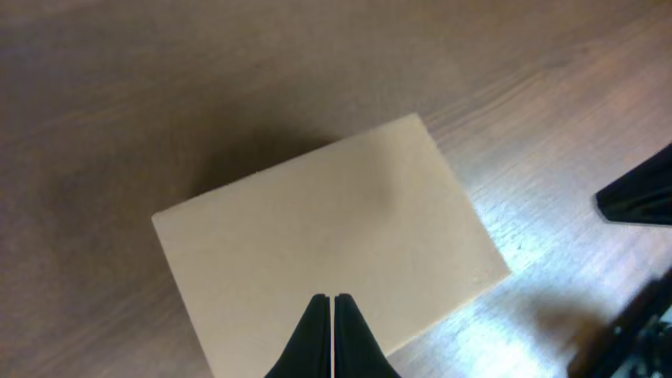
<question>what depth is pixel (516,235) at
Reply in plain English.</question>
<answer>Along the camera's viewing axis, pixel (516,235) is 393 mm out.</answer>
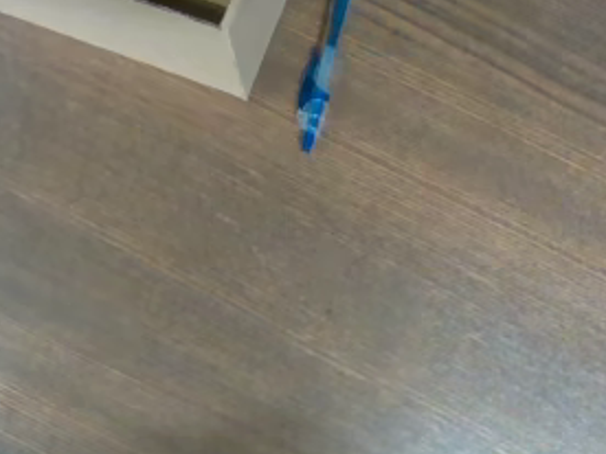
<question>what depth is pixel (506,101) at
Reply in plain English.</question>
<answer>Along the camera's viewing axis, pixel (506,101) is 387 mm out.</answer>
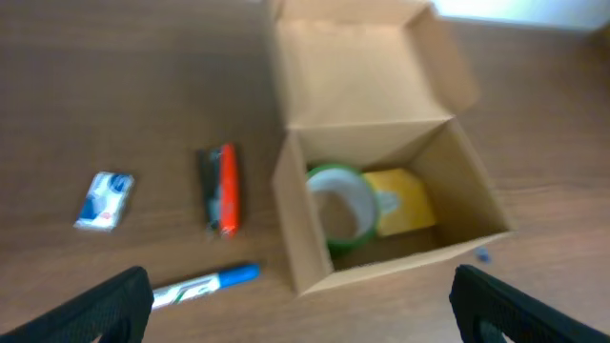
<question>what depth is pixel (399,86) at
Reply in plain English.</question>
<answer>Along the camera's viewing axis, pixel (399,86) is 342 mm out.</answer>
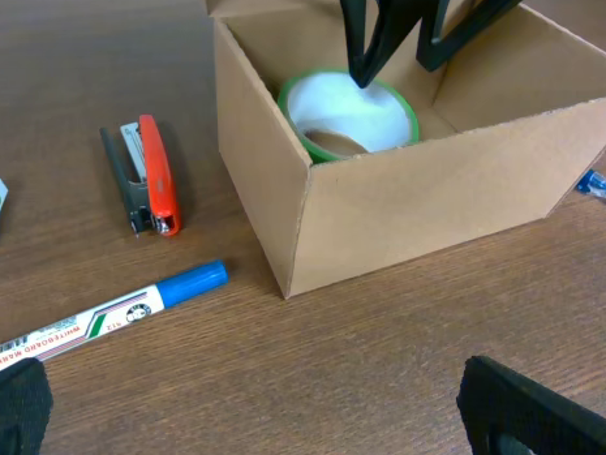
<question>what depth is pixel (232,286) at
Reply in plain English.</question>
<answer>Along the camera's viewing axis, pixel (232,286) is 242 mm out.</answer>
